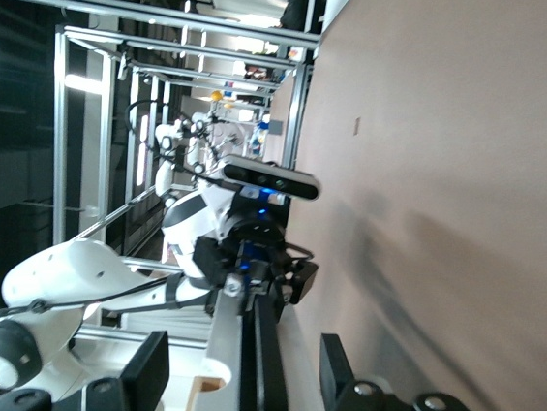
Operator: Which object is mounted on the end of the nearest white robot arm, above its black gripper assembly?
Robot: A dark, rounded, bar-shaped camera-like device is mounted on the end of the arm, above the gripper assembly.
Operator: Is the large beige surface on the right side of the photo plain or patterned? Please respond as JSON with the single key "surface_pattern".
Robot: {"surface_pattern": "plain"}
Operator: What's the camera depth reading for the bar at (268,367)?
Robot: That's 165 mm.
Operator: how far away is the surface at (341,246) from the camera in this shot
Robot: It's roughly 620 mm from the lens.
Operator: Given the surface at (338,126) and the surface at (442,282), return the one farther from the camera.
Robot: Farther: the surface at (338,126)
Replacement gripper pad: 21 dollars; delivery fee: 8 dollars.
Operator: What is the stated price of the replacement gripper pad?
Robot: The stated price of the replacement gripper pad is 21 dollars.
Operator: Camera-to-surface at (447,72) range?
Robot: 346 mm, roughly.
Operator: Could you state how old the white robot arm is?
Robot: The age of the white robot arm cannot be determined from the photo.
